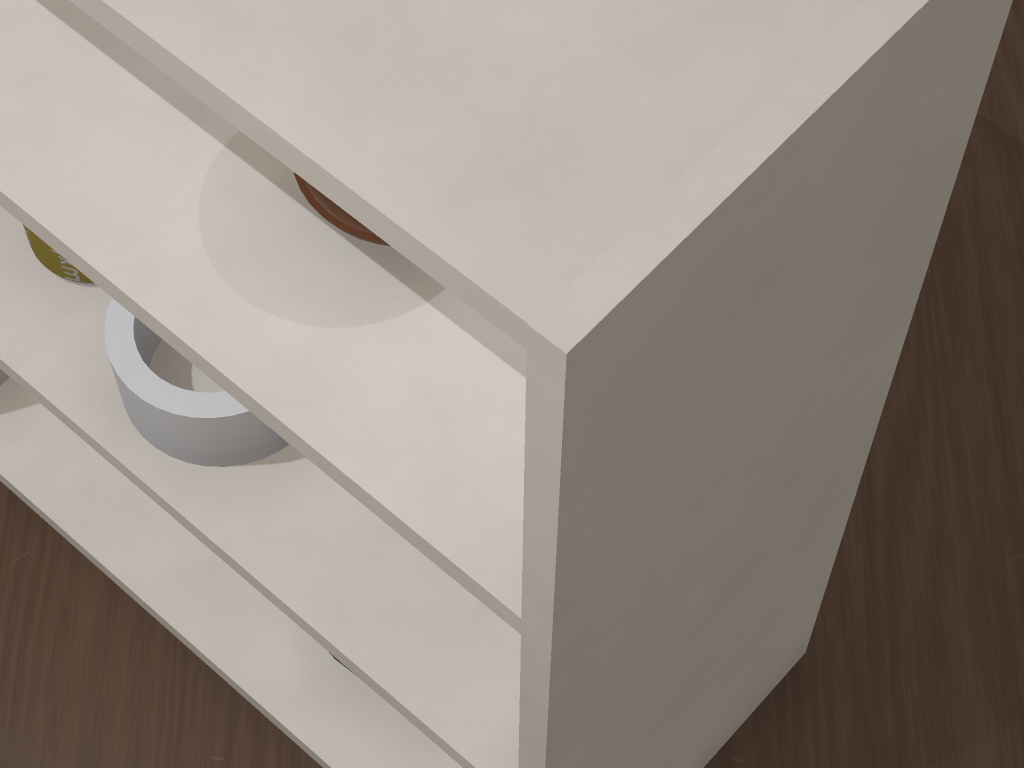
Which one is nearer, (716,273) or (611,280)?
(611,280)

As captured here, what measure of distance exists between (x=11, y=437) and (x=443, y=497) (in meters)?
0.542

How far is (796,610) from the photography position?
1.097 meters

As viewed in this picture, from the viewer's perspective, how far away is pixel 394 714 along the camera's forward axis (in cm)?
116.7

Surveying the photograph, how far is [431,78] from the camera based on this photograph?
62.6 cm

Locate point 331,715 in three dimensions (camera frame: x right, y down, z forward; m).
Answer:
(-0.099, 0.182, 1.167)

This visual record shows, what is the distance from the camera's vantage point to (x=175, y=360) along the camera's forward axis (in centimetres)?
104.5

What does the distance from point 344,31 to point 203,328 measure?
0.214m

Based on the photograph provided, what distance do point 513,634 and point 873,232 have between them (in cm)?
30.3

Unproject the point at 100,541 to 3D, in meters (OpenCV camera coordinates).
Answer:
(-0.236, 0.090, 1.219)

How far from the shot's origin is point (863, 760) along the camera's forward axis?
3.839 ft

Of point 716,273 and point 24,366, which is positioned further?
point 24,366

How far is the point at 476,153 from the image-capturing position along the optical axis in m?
0.612

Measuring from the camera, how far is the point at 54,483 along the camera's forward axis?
4.060 feet

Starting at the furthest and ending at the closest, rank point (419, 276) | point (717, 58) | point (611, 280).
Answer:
point (419, 276) → point (717, 58) → point (611, 280)

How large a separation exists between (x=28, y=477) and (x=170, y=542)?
0.096 meters

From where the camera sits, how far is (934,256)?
1.336 metres

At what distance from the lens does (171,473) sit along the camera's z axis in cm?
101.4

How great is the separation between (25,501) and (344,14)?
26.52 inches

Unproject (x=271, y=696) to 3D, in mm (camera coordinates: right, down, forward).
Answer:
(-133, 172, 1172)

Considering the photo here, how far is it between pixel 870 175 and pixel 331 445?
0.739 ft

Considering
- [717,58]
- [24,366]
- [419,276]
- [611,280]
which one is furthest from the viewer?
[24,366]

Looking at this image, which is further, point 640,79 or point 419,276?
point 419,276
